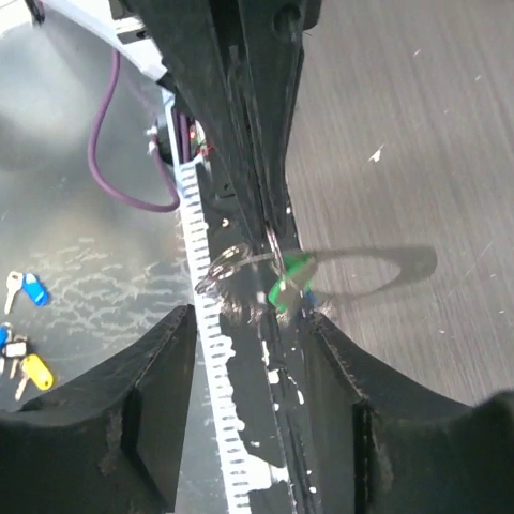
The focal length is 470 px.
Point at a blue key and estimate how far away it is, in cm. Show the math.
Position in the image: (36, 291)
Endpoints: (24, 275), (46, 304)
Size in the image = sqrt((46 - 24)^2 + (304 - 275)^2) = 36 px
Physical size: about 4.8 cm
Depth = focal length * physical size / size in the image = 470 * 4.8 / 36 = 62.7 cm
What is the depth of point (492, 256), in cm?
44.1
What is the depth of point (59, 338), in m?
0.564
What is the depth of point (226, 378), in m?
0.497
